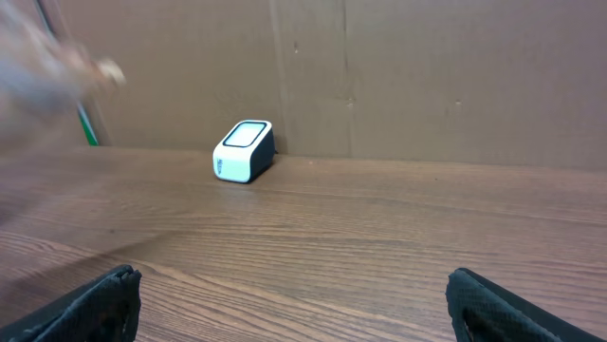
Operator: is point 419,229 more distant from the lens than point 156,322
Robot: yes
